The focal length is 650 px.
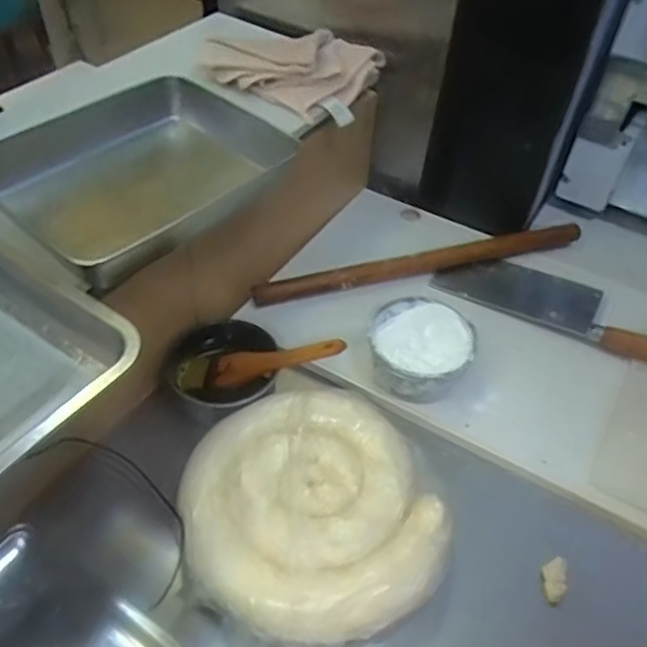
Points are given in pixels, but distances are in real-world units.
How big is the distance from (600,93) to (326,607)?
884mm

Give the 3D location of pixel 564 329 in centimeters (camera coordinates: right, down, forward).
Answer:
(33.2, 0.9, 89.9)

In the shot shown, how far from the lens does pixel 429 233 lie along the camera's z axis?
1045 mm

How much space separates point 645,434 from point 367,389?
0.342m

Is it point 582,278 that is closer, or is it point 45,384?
point 45,384

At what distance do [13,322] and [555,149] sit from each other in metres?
0.845

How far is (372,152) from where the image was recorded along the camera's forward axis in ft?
3.636

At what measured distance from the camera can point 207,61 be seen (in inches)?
35.91

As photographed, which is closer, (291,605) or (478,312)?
(291,605)

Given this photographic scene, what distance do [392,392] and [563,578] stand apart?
280mm

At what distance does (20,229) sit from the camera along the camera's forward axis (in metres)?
0.647

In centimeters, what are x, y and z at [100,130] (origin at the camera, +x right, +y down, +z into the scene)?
(-29.4, -25.5, 86.1)

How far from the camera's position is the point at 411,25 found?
3.663 feet

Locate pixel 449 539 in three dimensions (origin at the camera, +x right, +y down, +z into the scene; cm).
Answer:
(12.7, 21.9, 66.1)

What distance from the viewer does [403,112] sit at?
107.5 centimetres

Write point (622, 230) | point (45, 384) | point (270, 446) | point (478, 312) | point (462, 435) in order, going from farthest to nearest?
point (622, 230), point (478, 312), point (462, 435), point (270, 446), point (45, 384)

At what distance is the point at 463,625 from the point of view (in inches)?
26.58

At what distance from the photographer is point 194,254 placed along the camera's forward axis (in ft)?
2.612

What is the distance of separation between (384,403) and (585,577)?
29.5 centimetres

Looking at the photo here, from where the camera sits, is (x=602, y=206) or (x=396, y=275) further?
(x=602, y=206)

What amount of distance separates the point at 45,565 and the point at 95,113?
564 millimetres

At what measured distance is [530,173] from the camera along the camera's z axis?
1131 millimetres

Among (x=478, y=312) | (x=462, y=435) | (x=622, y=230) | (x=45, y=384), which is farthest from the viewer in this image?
(x=622, y=230)
